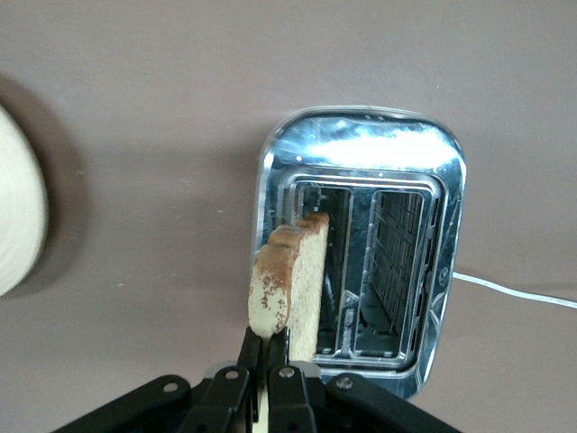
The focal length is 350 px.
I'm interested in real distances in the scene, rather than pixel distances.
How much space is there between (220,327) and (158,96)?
30.9 centimetres

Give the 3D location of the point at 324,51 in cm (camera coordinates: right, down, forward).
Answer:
(3.8, -18.8, 39.4)

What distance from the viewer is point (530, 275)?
45.4cm

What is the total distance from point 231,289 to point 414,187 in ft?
0.975

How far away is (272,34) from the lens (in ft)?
1.282

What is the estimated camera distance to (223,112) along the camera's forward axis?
16.22 inches

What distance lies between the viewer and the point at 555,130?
41.0cm

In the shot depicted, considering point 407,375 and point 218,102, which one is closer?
point 407,375

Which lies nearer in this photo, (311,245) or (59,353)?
(311,245)

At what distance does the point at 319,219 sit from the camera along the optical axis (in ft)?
0.860

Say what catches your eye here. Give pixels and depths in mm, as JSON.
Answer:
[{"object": "toast", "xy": [290, 276], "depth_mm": 167}]

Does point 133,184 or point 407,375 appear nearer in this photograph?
point 407,375

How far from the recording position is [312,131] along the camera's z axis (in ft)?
0.792

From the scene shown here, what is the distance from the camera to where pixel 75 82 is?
0.407 meters

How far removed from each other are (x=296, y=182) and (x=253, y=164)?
0.186 metres

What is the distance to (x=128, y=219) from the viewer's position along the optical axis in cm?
44.6

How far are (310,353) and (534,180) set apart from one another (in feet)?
1.191

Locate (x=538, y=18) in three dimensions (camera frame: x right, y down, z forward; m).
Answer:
(0.274, -0.220, 0.382)
